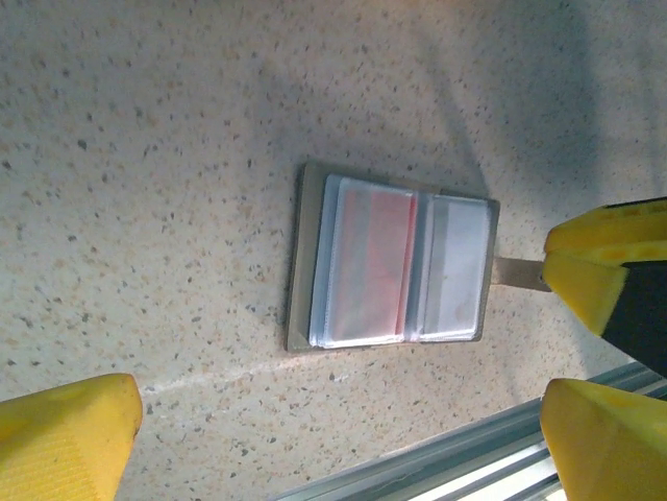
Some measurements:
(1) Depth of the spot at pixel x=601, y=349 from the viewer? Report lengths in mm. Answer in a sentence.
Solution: In this image, the depth of the spot at pixel x=601, y=349 is roughly 391 mm.
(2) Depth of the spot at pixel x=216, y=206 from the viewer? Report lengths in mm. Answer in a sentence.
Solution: In this image, the depth of the spot at pixel x=216, y=206 is roughly 200 mm.
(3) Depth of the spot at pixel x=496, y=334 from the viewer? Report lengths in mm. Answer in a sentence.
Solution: In this image, the depth of the spot at pixel x=496, y=334 is roughly 313 mm.
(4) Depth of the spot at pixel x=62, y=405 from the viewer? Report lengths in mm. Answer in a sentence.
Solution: In this image, the depth of the spot at pixel x=62, y=405 is roughly 74 mm.
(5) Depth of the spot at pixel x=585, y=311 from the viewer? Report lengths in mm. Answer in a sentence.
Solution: In this image, the depth of the spot at pixel x=585, y=311 is roughly 179 mm.
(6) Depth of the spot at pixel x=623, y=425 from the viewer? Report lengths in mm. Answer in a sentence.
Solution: In this image, the depth of the spot at pixel x=623, y=425 is roughly 69 mm.
